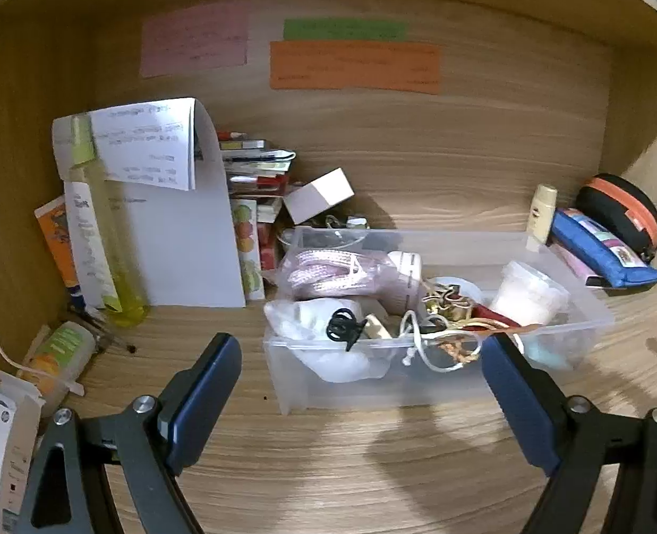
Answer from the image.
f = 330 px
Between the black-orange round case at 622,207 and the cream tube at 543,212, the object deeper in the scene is the cream tube.
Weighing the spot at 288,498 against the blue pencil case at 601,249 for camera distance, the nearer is the spot at 288,498.
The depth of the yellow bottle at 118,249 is 286 mm.
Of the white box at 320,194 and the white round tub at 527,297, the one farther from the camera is the white box.
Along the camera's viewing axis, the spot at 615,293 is 313 mm out.
